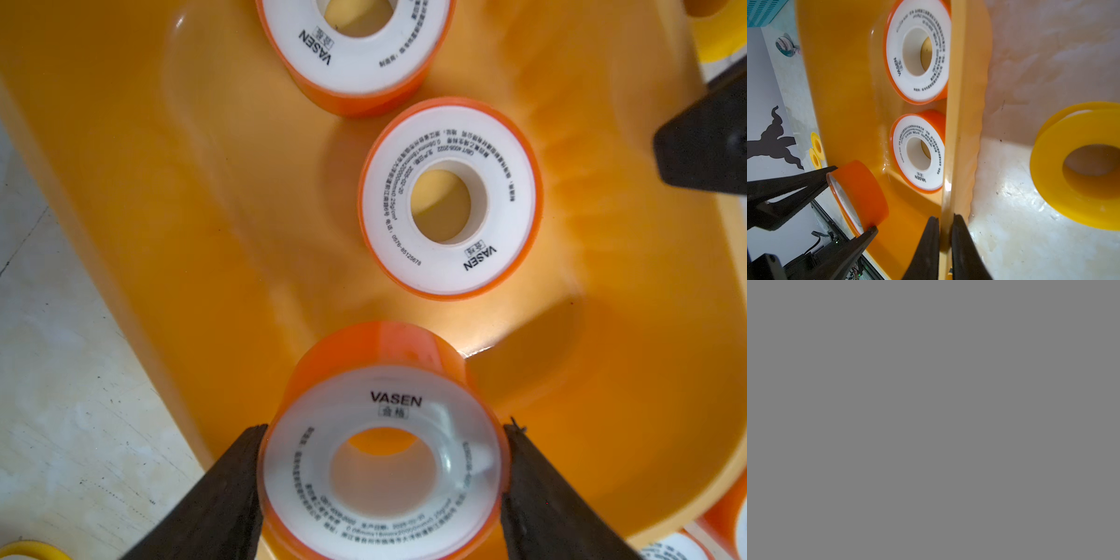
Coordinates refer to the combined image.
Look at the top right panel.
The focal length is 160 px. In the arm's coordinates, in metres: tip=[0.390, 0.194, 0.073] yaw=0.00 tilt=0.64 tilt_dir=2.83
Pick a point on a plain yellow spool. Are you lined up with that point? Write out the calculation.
Plain yellow spool: at (1104, 167)
Going straight down, the gripper lands at: (985, 180)
Offset right in the image ≈ 0.071 m
Offset up in the image ≈ 0.034 m
Image right, in the arm's axes = (cos(yaw), sin(yaw)) = (cos(0.00), sin(0.00)) = (1.000, 0.000)
Image up, in the arm's axes = (-sin(yaw), cos(yaw)) = (0.000, 1.000)
Move = offset right × image right + offset up × image up = 0.071 × (1.000, 0.000) + 0.034 × (0.000, 1.000) = (0.071, 0.034) m
New position = tip + move = (0.390, 0.194) + (0.071, 0.034) = (0.461, 0.228) m
Distance to move = √(0.071² + 0.034²) = 0.079 m
Lined up (within 0.02 m)? 0.079 ≥ 0.02, so no
